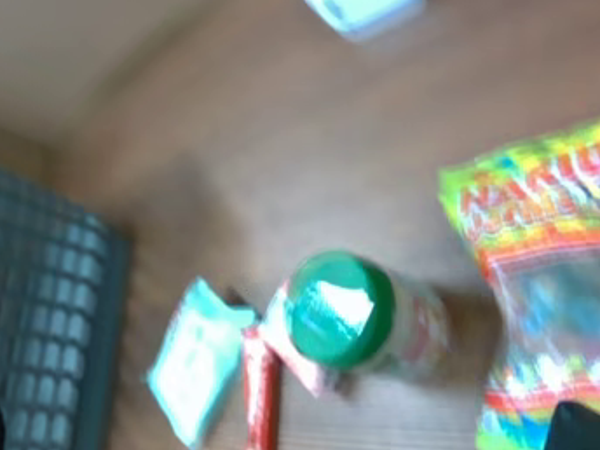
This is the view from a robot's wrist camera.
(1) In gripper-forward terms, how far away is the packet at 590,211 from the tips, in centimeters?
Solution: 18.8
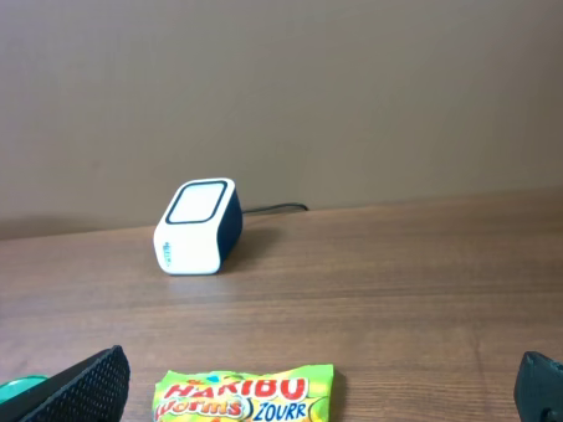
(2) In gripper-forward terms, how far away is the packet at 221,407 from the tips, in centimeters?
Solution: 12.7
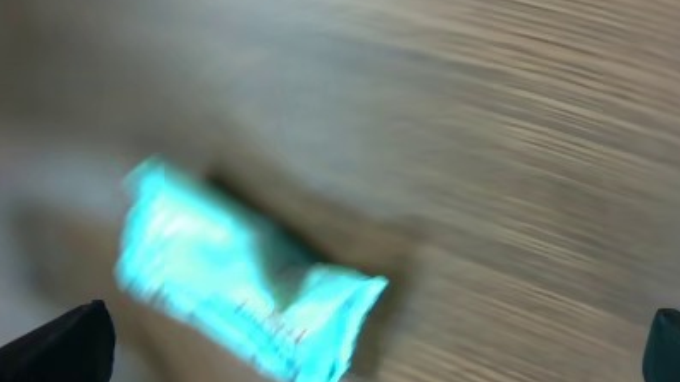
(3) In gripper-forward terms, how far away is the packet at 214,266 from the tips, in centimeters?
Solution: 12.2
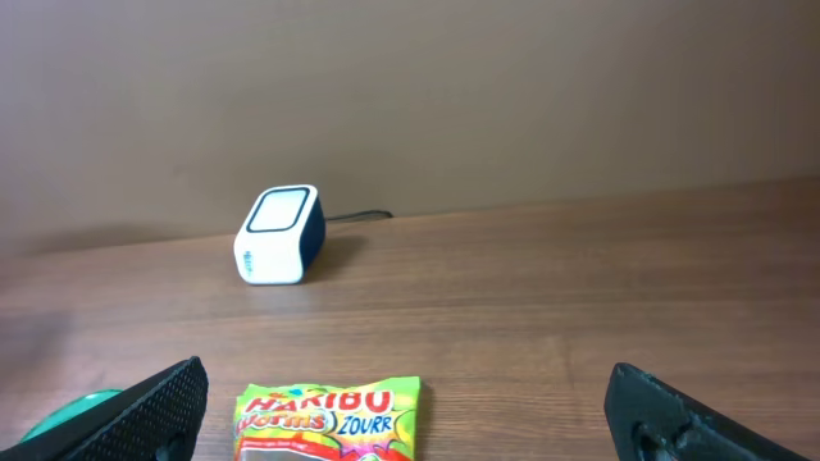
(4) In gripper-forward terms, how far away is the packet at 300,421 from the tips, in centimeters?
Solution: 12.6
